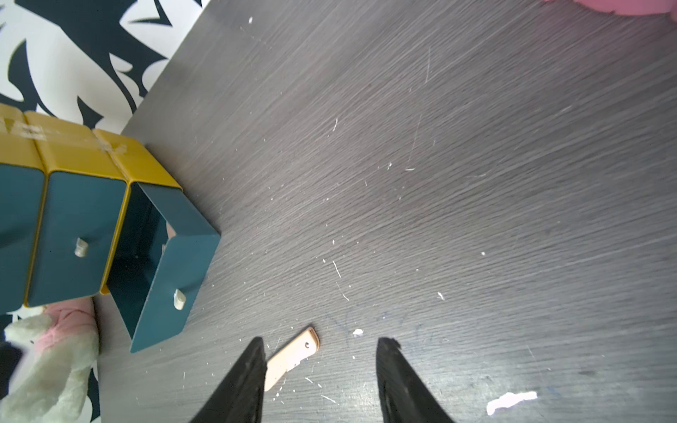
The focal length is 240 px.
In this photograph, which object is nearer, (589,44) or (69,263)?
(589,44)

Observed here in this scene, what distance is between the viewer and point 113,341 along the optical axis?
57.1cm

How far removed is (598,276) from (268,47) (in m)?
0.376

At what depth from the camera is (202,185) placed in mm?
377

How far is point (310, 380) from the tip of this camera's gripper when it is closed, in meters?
0.197

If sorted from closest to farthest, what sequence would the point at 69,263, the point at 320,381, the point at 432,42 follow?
the point at 432,42, the point at 320,381, the point at 69,263

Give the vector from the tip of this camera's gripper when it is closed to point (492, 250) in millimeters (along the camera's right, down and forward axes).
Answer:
(117, -26, 74)

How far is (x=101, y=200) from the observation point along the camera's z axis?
1.005 feet

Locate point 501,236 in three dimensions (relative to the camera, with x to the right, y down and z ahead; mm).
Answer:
(123, 15, 167)

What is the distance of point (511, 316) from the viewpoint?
0.532ft

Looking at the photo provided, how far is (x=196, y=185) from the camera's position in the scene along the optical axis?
387 mm

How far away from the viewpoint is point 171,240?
0.928 ft

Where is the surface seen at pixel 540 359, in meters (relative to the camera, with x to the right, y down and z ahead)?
(0.138, 0.089, 0.153)

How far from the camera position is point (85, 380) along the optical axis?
0.518 meters

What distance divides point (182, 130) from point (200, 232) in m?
0.208

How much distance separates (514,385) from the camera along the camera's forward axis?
160mm

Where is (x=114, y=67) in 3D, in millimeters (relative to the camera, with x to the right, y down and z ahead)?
(-412, -263, 456)

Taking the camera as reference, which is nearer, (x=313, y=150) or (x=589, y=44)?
(x=589, y=44)

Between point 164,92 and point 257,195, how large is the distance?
347mm

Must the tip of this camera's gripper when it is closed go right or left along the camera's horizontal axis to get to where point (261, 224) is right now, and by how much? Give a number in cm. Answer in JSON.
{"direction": "left", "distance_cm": 8.5}

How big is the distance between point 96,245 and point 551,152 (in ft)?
1.639

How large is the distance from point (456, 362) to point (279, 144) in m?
0.266

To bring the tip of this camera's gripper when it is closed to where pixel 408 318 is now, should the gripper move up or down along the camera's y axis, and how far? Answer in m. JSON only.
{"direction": "down", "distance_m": 0.032}

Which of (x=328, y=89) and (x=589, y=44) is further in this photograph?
(x=328, y=89)

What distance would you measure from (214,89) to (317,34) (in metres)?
0.199

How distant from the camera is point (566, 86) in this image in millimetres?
151

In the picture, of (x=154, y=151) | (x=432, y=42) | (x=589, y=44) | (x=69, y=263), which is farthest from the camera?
(x=154, y=151)
